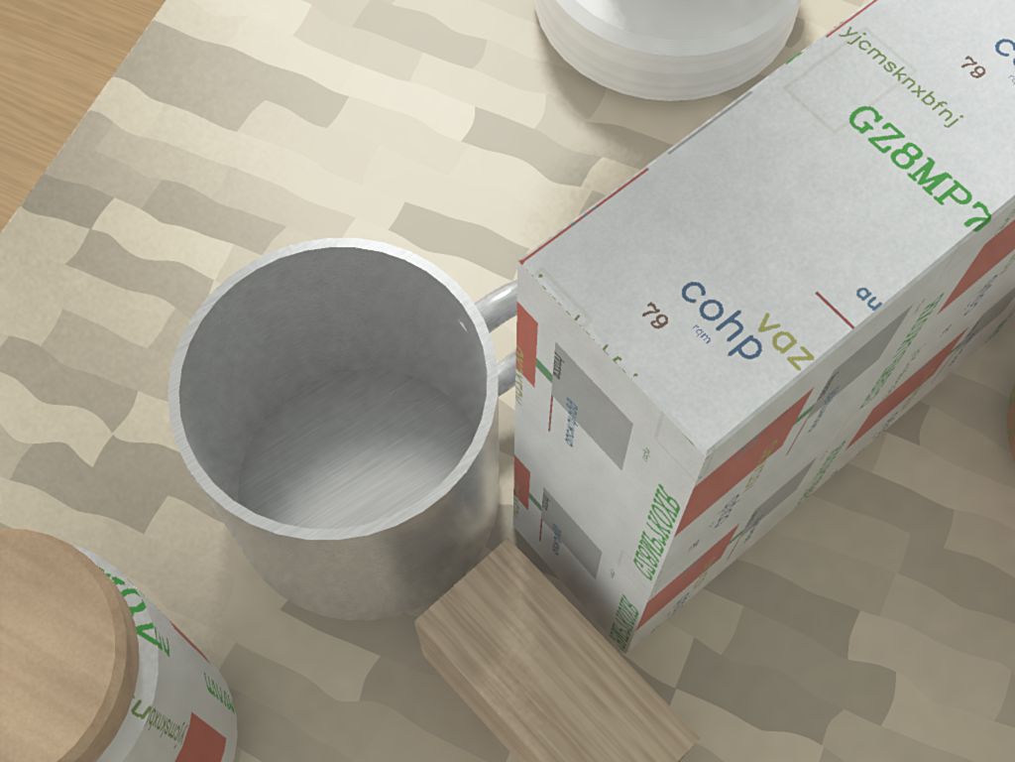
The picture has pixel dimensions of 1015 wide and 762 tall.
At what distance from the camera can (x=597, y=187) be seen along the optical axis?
485mm

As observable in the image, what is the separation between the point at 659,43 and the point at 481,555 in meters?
0.196

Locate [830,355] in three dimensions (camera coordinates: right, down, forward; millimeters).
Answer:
(65, -5, 259)

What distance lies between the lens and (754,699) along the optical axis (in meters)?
0.409

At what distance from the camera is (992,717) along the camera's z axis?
407 mm

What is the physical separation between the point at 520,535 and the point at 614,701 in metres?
0.083

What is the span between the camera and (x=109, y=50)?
5.390 ft

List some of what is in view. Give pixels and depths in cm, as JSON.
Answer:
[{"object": "mug", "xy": [347, 422], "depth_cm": 44.2}]

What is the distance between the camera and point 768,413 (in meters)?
0.260

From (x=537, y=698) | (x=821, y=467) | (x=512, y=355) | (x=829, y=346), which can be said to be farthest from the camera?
(x=512, y=355)

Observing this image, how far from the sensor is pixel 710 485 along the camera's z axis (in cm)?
27.7

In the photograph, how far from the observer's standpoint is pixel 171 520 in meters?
0.432

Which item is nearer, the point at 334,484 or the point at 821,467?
the point at 821,467

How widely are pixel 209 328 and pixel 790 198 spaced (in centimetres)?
17.6

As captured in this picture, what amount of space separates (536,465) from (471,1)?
241 mm

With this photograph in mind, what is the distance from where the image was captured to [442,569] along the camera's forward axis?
0.398 metres

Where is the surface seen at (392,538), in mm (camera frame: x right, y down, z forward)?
(-31, 42, 347)

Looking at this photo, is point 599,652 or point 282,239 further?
point 282,239
